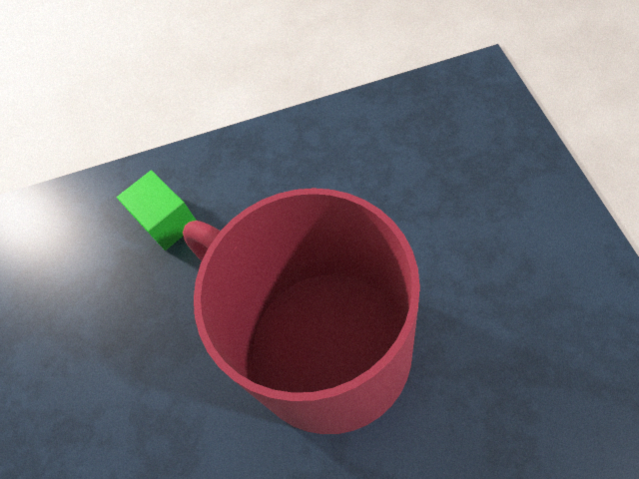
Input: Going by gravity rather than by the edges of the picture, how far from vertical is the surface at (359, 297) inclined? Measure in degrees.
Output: 90
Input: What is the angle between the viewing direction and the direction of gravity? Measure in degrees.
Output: 29
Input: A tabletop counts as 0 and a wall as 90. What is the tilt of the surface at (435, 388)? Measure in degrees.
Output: 0
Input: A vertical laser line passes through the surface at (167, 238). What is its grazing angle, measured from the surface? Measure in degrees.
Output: 0
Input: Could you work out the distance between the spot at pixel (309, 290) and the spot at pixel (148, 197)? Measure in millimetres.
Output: 116
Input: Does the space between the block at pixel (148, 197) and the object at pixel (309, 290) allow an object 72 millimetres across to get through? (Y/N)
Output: N
